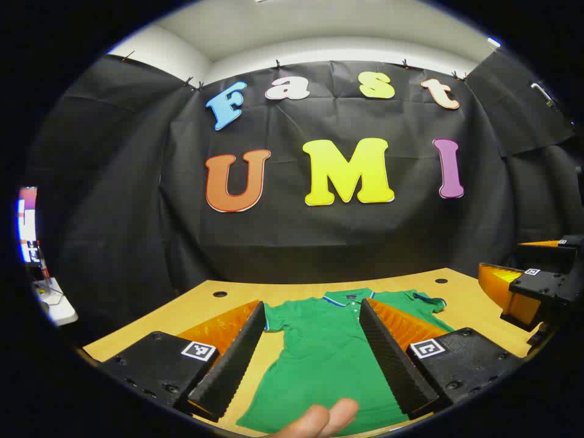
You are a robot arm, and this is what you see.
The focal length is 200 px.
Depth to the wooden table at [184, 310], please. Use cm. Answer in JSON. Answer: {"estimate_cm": 47.4}
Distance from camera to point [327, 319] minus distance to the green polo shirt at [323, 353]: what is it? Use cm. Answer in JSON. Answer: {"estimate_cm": 13.1}
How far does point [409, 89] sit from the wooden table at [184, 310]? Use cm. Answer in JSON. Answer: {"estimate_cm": 143.3}
